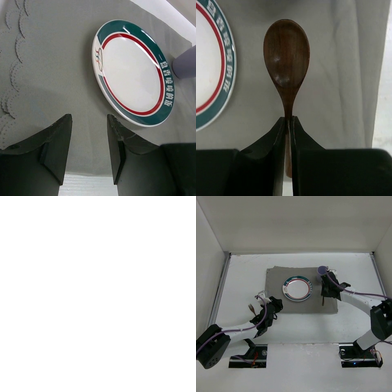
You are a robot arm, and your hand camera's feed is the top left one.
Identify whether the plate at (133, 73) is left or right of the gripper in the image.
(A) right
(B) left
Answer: A
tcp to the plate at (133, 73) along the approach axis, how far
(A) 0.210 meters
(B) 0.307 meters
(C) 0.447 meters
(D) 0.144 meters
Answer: D
